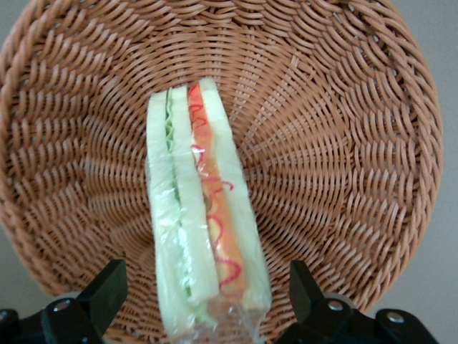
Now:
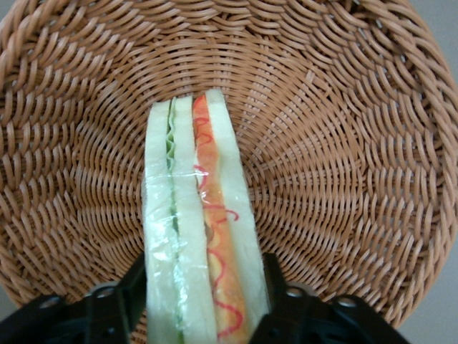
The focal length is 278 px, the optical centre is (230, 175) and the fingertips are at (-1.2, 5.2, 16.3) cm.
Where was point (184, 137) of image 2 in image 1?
[182, 121]
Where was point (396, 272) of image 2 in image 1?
[384, 239]
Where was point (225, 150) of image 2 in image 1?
[219, 130]
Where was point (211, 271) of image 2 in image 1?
[211, 232]
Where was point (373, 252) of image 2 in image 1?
[363, 223]
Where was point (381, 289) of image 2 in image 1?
[371, 256]
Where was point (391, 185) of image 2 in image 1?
[376, 158]
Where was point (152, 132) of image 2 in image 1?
[152, 119]
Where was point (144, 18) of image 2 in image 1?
[139, 16]
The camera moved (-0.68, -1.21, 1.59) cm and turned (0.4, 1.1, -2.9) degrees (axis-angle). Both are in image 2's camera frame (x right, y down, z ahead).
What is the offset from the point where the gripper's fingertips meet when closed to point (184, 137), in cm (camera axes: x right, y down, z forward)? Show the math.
Same point in image 1: (182, 121)
Lens distortion: small
Corrected for the turn = (182, 121) rotated by (-0.4, -1.1, 2.9) degrees = (179, 120)
Disparity in y = 120 - 137 = -17 px
Pixels from centre = 120 - 175 = -55 px
Depth = (focal length · move down - pixels from centre · move ahead) / disparity = (278 · (-1.21) - (-55) · 1.59) / (-17) = (-336.38 - (-87.45)) / (-17) = -248.93 / (-17) = 14.6 cm
Right of the camera = (x - centre x) · depth / focal length = (184 - 230) · 14.6 / 278 = -2.4 cm
Down from the camera = (y - centre y) · depth / focal length = (137 - 175) · 14.6 / 278 = -2.0 cm
From the fingertips = (right, down, depth) - fingertips = (-2.4, -2.0, 14.6) - (-1.2, 5.2, 16.3) = (-1.2, -7.2, -1.7) cm
Is that point where the fingertips would close? no
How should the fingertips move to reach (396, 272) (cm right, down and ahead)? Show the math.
Same point in image 1: (384, 239)
Lens distortion: small
Corrected for the turn = (384, 239) rotated by (-0.4, -1.1, 2.9) degrees = (374, 248)
Disparity in y = 248 - 272 = -24 px
Pixels from centre = 248 - 175 = 73 px
Depth = (focal length · move down - pixels from centre · move ahead) / disparity = (278 · (-1.21) - 73 · 1.59) / (-24) = (-336.38 - 116.07) / (-24) = -452.45 / (-24) = 18.9 cm
Right of the camera = (x - centre x) · depth / focal length = (396 - 230) · 18.9 / 278 = 11.3 cm
Down from the camera = (y - centre y) · depth / focal length = (272 - 175) · 18.9 / 278 = 6.6 cm
From the fingertips = (right, down, depth) - fingertips = (11.3, 6.6, 18.9) - (-1.2, 5.2, 16.3) = (12.5, 1.4, 2.6) cm
Is that point where the fingertips would close? no
